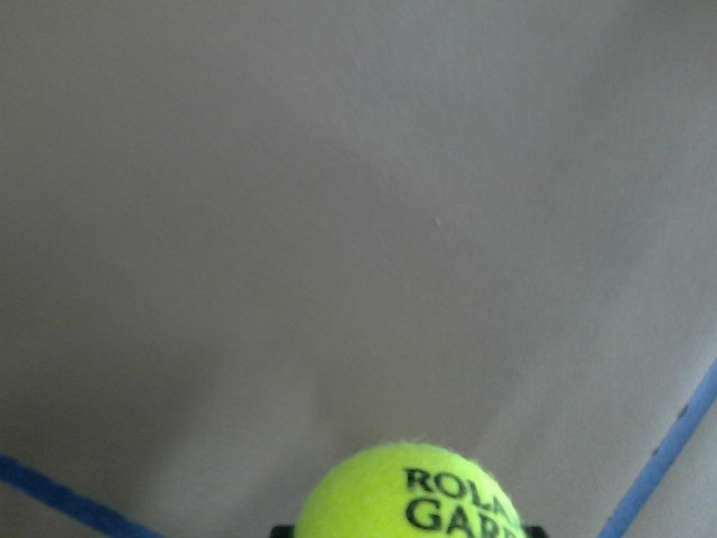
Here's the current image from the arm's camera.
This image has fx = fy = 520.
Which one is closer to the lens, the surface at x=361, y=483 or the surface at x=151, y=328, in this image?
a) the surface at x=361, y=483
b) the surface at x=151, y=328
a)
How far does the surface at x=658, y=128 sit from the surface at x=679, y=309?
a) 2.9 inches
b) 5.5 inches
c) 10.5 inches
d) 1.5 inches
a)
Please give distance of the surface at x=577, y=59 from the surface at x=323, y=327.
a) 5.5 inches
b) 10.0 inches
a)
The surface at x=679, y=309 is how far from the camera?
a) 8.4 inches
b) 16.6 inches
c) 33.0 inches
a)
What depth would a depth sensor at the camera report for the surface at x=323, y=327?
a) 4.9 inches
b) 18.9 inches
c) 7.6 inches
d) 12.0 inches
c)
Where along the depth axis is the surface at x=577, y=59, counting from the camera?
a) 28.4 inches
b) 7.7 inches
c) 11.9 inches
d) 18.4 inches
b)
